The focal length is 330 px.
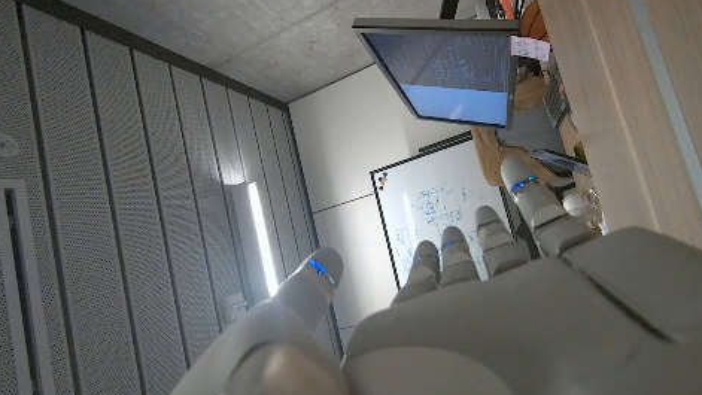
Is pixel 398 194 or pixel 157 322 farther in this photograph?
pixel 398 194

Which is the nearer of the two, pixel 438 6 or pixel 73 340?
pixel 73 340

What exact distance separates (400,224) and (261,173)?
983mm

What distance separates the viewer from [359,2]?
1822mm

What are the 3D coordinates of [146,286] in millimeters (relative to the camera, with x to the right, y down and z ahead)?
(-842, 343, 1453)

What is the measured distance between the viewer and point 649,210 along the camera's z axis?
12.61 inches

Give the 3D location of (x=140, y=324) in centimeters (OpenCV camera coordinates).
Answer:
(-82.7, 46.4, 138.8)

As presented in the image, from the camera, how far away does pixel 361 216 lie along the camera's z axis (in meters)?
2.52

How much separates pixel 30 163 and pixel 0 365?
58.6 centimetres

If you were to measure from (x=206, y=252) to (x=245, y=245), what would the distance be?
24.7cm

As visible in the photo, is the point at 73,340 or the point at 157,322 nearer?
the point at 73,340

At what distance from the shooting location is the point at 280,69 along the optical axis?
2.29m

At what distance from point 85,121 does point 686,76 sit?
1761 mm

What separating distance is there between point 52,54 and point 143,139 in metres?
0.40

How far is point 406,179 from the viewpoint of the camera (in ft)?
6.95

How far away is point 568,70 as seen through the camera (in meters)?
0.45

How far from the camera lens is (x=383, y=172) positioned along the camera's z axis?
218.7 cm

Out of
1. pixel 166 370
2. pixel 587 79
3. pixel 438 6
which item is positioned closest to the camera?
pixel 587 79

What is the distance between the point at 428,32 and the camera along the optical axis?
70.6 cm

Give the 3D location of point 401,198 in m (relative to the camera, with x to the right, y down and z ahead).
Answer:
(0.338, 0.010, 2.126)

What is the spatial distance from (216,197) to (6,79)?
88.1 centimetres

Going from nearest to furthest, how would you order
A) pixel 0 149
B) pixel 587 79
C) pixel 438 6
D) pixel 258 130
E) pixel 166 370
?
pixel 587 79
pixel 0 149
pixel 166 370
pixel 438 6
pixel 258 130

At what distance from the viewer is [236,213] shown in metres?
2.00
